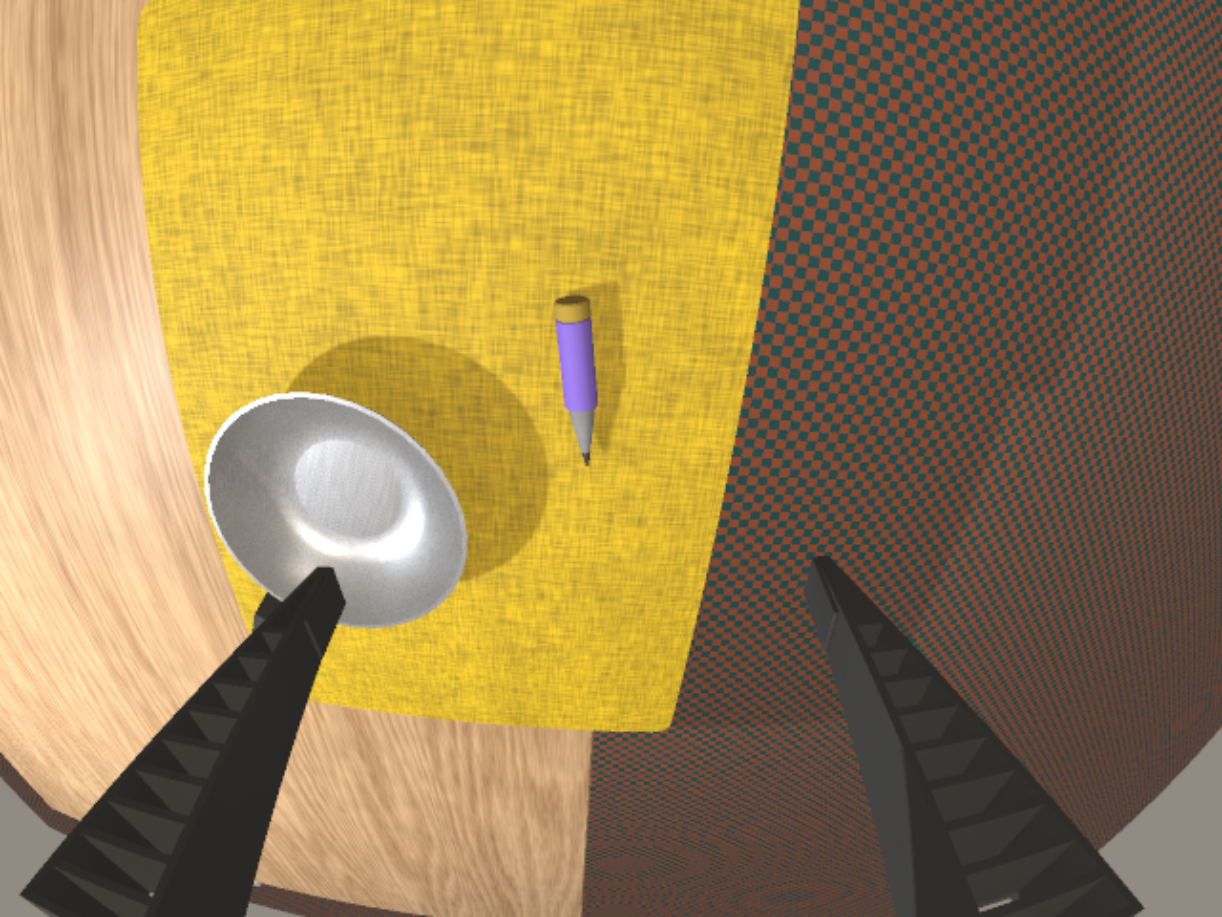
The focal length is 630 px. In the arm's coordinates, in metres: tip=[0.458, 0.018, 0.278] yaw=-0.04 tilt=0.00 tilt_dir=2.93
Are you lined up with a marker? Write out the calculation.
Marker: at (577, 365)
Where the gripper would land: (588, 293)
Error right in the picture ≈ -0.007 m
Error up in the picture ≈ -0.033 m
Picture right, in the arm's axes = (cos(yaw), sin(yaw)) = (cos(-0.04), sin(-0.04)) = (0.999, -0.040)
Picture up, in the arm's axes = (-sin(yaw), cos(yaw)) = (0.040, 0.999)
Move = error right × picture right + error up × picture up = -0.007 × (0.999, -0.040) + (-0.033) × (0.040, 0.999) = (-0.008, -0.033) m
New position = tip + move = (0.458, 0.018) + (-0.008, -0.033) = (0.450, -0.015) m
Distance to move = √((-0.008)² + (-0.033)²) = 0.034 m
Lined up (within 0.02 m)? 0.034 ≥ 0.02, so no
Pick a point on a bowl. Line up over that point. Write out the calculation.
Bowl: at (337, 507)
Where the gripper would land: (588, 293)
Error right in the picture ≈ -0.172 m
Error up in the picture ≈ -0.130 m
Picture right, in the arm's axes = (cos(yaw), sin(yaw)) = (cos(-0.04), sin(-0.04)) = (0.999, -0.040)
Picture up, in the arm's axes = (-sin(yaw), cos(yaw)) = (0.040, 0.999)
Move = error right × picture right + error up × picture up = -0.172 × (0.999, -0.040) + (-0.130) × (0.040, 0.999) = (-0.177, -0.123) m
New position = tip + move = (0.458, 0.018) + (-0.177, -0.123) = (0.281, -0.105) m
Distance to move = √((-0.177)² + (-0.123)²) = 0.216 m
Lined up to begin with (within 0.02 m)? 0.216 ≥ 0.02, so no
